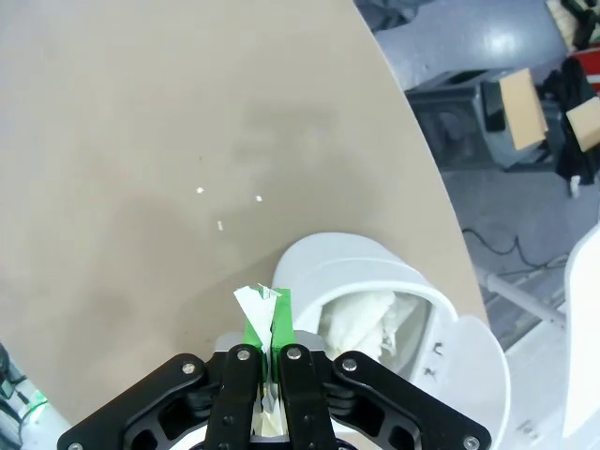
The surface at x=515, y=313 and the surface at x=184, y=128 sit about 185.7 centimetres from each other.
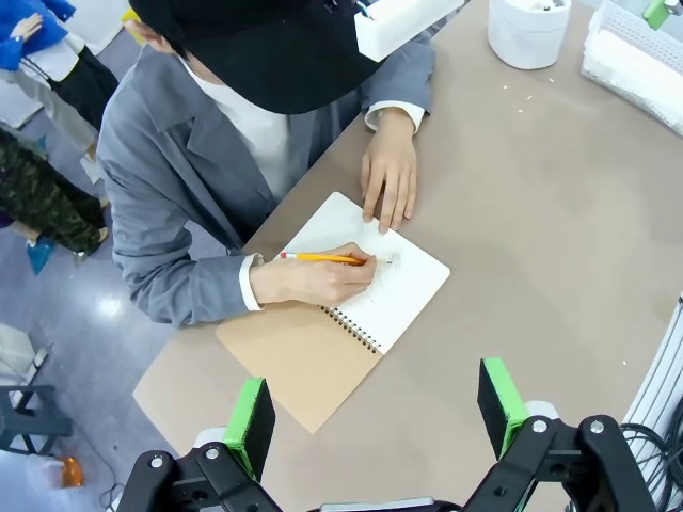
The surface at x=282, y=461 and the surface at x=65, y=444 sit about 180.5 centimetres from each other.
